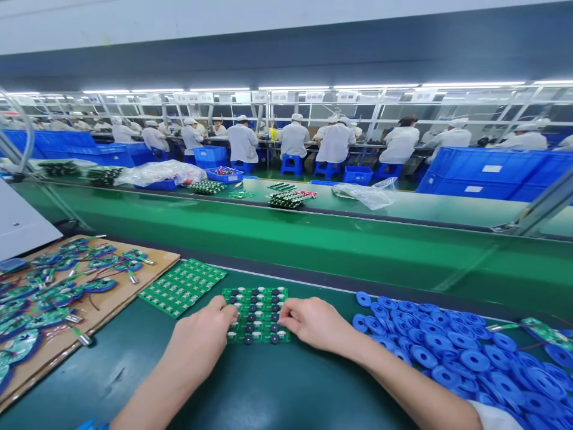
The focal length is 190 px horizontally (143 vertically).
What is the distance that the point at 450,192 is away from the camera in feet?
5.80

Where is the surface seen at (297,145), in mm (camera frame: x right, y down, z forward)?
(189, -1538, 3096)

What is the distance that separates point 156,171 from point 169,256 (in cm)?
59.9

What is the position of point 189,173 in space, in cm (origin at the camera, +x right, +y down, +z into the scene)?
(-48.2, -27.0, 91.4)

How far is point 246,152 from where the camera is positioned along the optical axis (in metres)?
3.32

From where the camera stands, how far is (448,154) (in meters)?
1.65

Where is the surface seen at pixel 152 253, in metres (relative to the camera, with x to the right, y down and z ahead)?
(-0.300, 0.114, 0.411)

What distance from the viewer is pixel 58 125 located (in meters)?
4.75

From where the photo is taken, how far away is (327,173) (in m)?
3.42

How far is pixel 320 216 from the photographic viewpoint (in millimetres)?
788

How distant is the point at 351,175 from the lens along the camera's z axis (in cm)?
292.6

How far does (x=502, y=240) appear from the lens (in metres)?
0.61

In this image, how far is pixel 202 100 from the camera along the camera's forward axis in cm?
338.7
